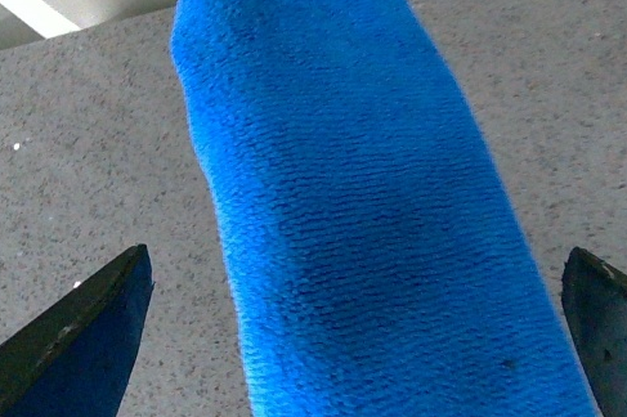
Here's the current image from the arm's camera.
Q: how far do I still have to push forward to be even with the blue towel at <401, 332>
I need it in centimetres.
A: 1.4 centimetres
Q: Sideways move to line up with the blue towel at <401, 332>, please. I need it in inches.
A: right by 0.6 inches
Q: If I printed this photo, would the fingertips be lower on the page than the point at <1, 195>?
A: yes
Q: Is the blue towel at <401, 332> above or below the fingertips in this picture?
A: below
